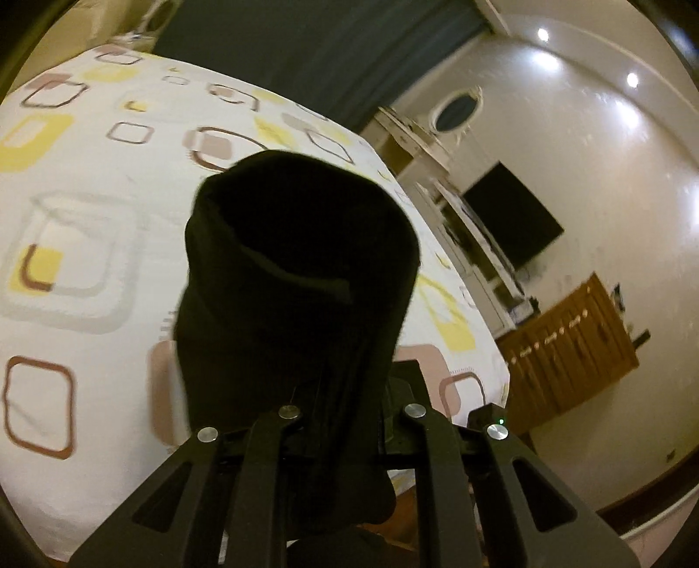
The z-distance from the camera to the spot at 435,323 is 0.67 meters.
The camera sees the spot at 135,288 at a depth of 0.25 meters.
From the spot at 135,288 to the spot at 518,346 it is 1.83 meters.
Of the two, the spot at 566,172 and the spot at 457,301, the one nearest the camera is the spot at 457,301.
